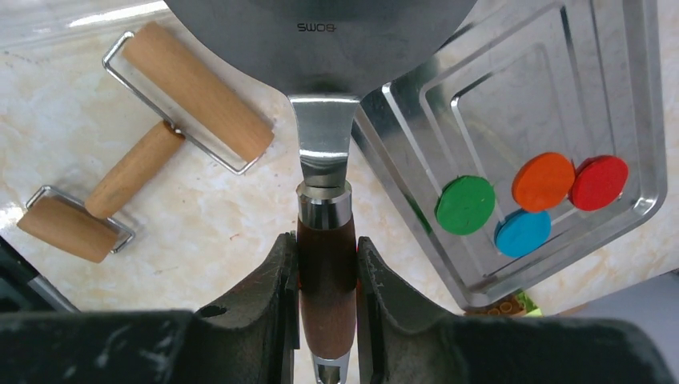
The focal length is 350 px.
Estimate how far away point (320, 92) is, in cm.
10.7
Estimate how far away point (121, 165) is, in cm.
24.7
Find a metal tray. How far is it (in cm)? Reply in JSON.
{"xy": [538, 84], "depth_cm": 29.7}
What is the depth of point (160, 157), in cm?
24.8
